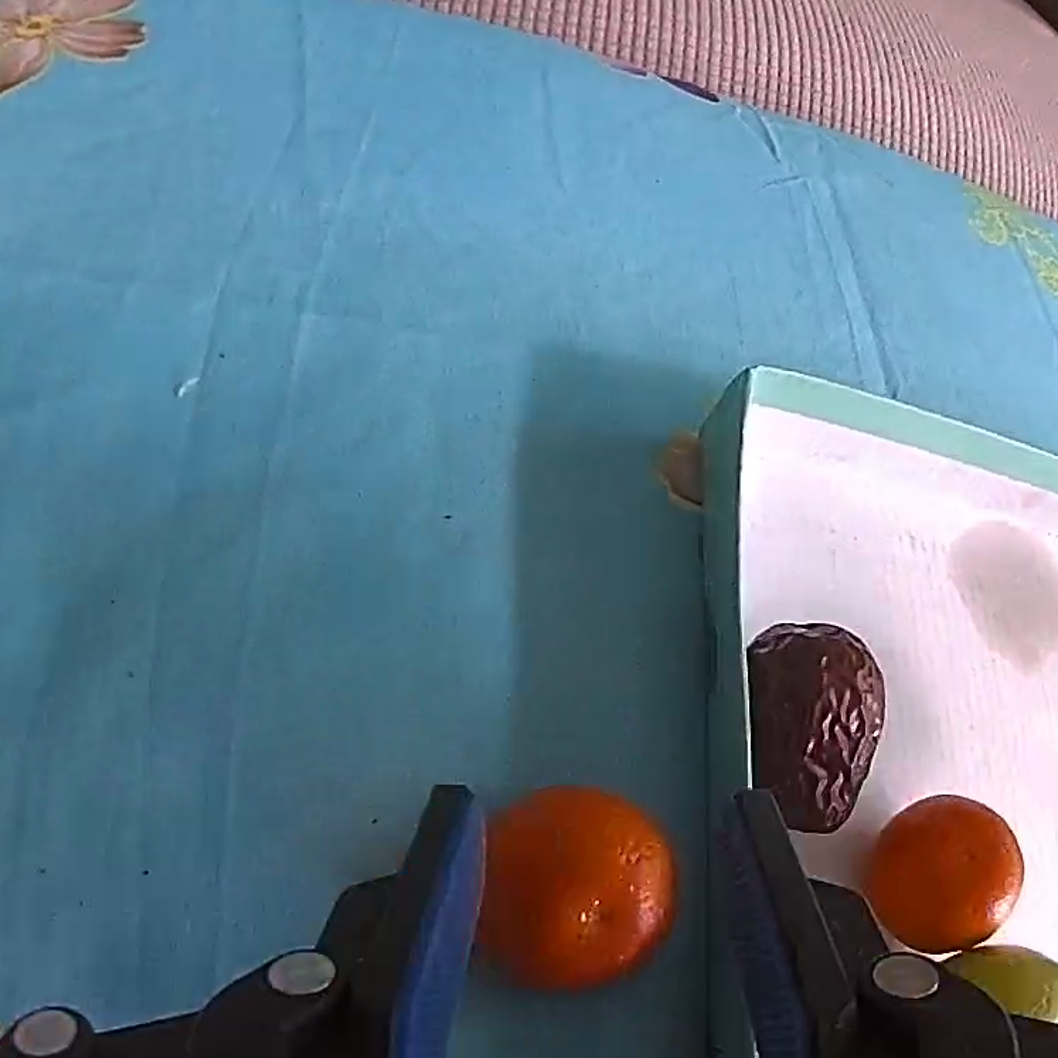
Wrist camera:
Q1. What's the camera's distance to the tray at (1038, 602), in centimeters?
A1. Estimated at 25.4cm.

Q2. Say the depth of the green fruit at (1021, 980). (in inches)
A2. About 6.1in from the camera.

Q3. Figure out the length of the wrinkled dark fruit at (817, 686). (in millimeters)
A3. Approximately 45mm.

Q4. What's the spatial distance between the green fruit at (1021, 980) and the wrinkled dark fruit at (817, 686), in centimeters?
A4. The distance is about 7.9cm.

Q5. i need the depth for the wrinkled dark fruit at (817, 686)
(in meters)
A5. Roughly 0.175m from the viewpoint.

